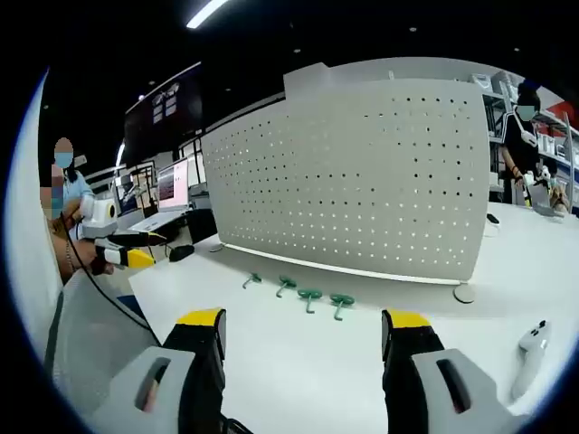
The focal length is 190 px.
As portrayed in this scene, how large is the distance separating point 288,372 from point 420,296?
0.837 ft

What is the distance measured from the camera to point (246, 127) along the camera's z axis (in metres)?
0.409

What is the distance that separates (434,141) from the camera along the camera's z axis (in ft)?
0.751

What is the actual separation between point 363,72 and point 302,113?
2.783 metres

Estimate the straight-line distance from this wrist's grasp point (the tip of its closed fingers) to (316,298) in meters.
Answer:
0.221

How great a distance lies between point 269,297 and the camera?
34.6cm

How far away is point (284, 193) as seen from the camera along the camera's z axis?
1.361 ft

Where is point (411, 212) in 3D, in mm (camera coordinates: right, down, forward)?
(189, -16, 290)

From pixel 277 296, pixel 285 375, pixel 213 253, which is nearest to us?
pixel 285 375

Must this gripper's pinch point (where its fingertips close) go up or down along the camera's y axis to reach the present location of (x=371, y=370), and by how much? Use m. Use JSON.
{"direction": "down", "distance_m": 0.128}

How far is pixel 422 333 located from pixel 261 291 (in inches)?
13.36

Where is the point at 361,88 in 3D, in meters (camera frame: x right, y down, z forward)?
(0.104, -0.230, 0.257)

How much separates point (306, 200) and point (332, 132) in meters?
0.147

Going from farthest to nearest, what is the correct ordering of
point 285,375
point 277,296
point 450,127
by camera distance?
point 277,296, point 450,127, point 285,375

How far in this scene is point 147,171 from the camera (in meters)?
3.267

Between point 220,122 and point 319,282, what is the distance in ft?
16.021

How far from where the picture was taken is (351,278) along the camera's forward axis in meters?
0.375

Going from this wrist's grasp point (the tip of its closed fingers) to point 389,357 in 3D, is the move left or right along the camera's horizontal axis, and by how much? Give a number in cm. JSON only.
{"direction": "right", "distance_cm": 3.1}

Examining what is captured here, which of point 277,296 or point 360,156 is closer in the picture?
point 360,156

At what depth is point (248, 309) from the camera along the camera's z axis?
316mm

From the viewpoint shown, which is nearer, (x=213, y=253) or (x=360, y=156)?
(x=360, y=156)

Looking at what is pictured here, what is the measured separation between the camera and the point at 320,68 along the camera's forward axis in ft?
7.358

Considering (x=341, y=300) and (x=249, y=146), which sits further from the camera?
(x=249, y=146)

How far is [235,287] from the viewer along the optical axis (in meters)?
0.388

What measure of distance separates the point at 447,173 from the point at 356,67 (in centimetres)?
295.6

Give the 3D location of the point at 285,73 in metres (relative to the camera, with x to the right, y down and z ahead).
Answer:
(-0.265, -2.555, 2.553)

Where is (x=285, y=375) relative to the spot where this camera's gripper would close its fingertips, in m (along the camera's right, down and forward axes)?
(-0.031, 0.138, 0.056)
